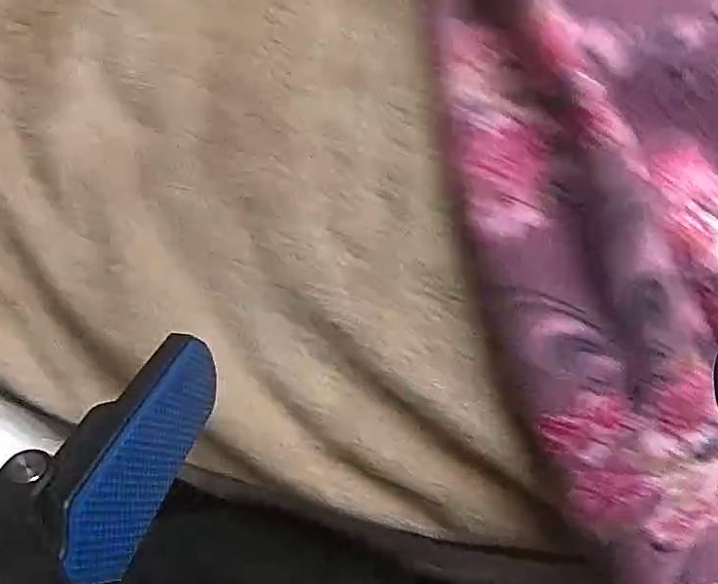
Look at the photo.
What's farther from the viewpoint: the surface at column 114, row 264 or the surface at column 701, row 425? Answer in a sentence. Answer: The surface at column 114, row 264 is further.
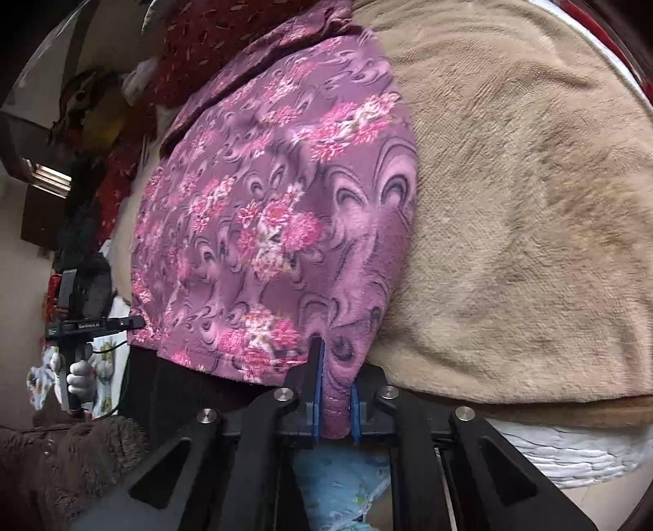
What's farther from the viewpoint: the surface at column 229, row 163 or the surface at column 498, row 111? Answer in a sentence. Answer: The surface at column 229, row 163 is further.
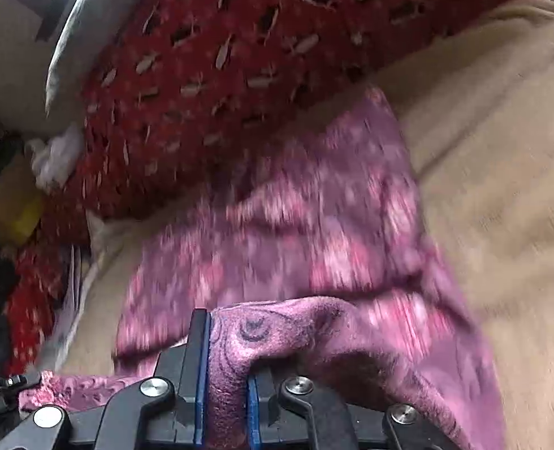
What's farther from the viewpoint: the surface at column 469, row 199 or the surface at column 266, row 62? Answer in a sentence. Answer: The surface at column 266, row 62 is further.
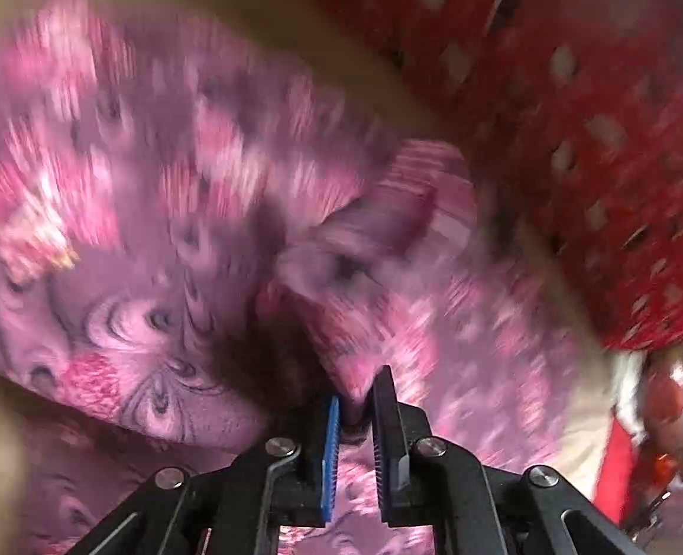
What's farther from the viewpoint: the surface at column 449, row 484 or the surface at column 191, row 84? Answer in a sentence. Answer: The surface at column 191, row 84 is further.
